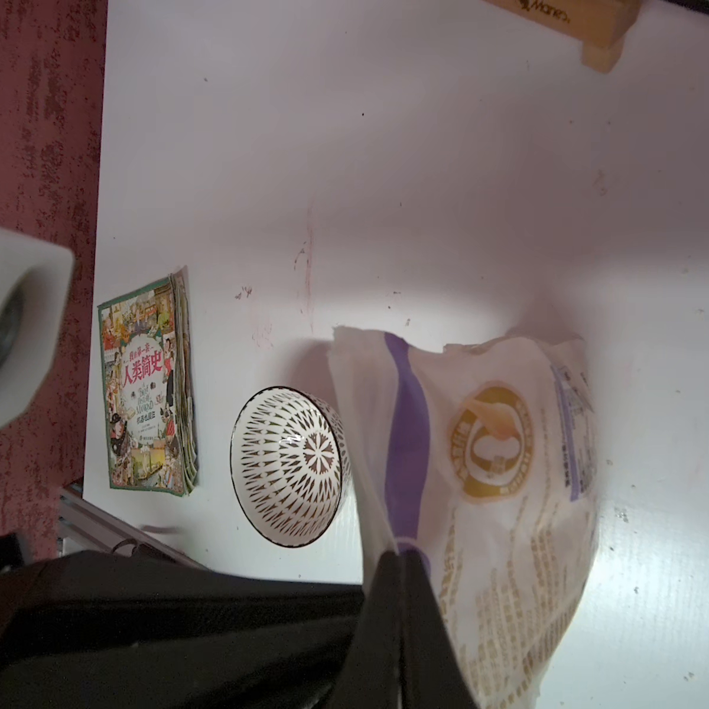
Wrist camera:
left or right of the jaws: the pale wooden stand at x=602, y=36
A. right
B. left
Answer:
A
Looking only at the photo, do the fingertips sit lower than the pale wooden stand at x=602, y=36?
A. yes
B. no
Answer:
A
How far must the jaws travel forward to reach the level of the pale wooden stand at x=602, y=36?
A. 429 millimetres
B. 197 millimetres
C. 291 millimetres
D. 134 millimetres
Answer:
B
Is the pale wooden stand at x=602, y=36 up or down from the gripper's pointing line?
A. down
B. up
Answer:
B
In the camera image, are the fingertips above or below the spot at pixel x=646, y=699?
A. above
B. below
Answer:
A
